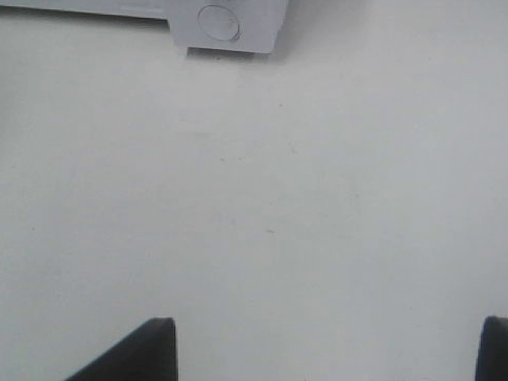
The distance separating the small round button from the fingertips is 40.3 cm.
